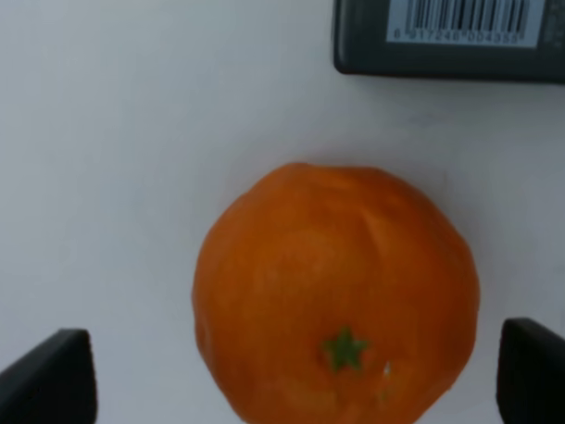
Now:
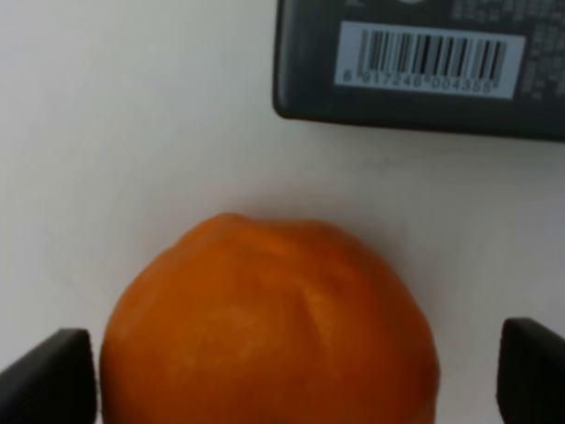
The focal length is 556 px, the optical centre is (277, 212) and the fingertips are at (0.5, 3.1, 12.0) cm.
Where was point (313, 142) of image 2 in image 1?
[366, 98]
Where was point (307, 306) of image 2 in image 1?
[368, 227]
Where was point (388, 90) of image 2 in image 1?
[432, 44]
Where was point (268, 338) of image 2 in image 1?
[337, 252]
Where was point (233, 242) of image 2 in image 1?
[304, 182]
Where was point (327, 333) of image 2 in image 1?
[385, 248]
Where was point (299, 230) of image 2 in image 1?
[357, 171]
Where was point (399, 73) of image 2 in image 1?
[440, 29]
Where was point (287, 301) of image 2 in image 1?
[352, 224]
